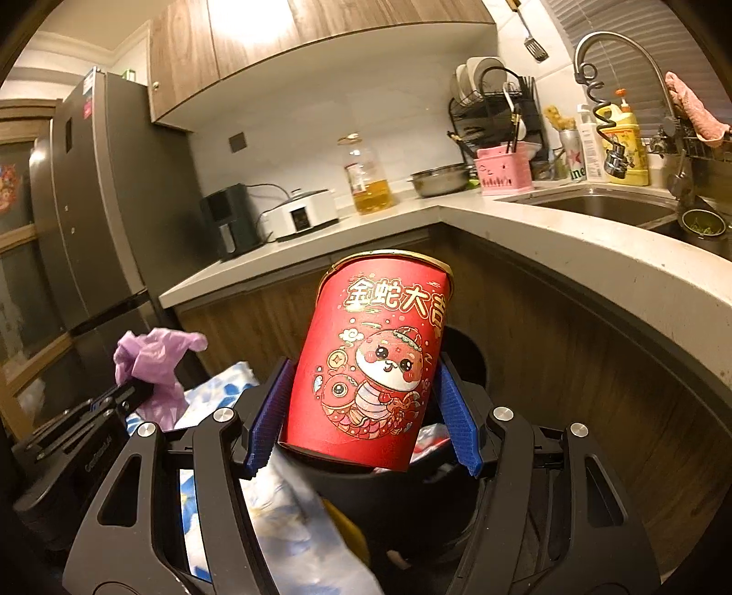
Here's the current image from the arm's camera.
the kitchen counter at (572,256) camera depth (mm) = 221
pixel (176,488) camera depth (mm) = 55
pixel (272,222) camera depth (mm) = 1027
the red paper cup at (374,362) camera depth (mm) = 93
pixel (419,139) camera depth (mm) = 1167
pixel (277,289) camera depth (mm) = 818
